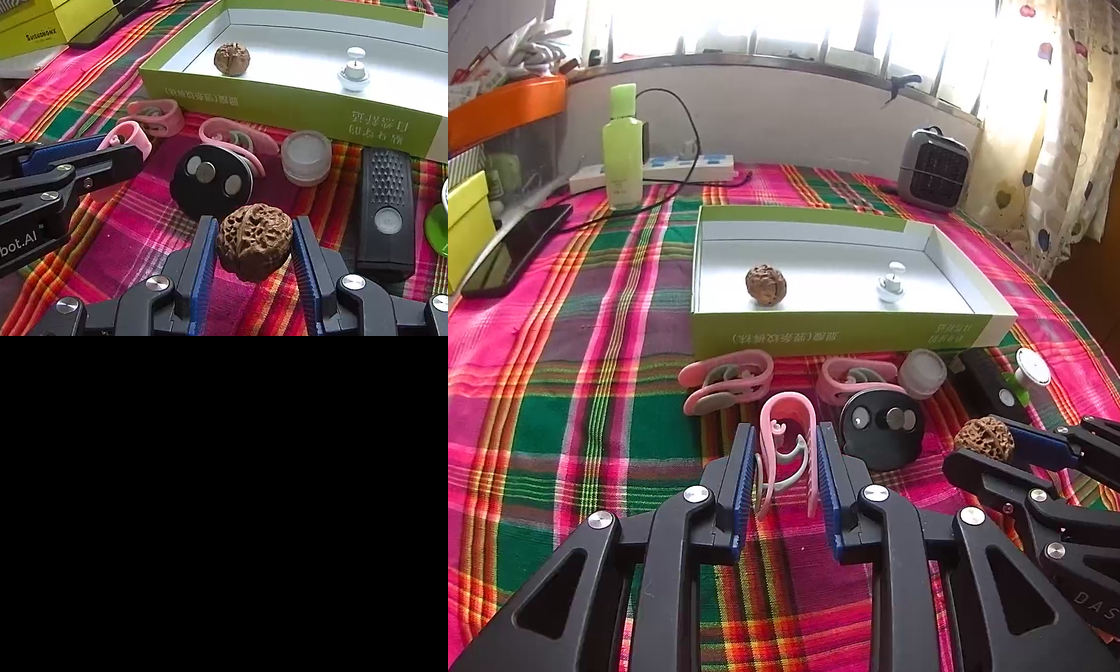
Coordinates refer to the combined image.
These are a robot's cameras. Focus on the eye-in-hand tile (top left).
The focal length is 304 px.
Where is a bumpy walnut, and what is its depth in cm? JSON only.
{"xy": [254, 249], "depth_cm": 9.9}
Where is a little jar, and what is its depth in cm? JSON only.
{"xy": [306, 157], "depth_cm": 15.4}
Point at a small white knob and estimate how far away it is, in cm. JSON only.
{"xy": [354, 73], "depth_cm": 19.9}
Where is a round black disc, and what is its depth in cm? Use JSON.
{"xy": [213, 182], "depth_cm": 15.3}
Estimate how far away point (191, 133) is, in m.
0.204
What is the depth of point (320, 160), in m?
0.152
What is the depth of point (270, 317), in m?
0.118
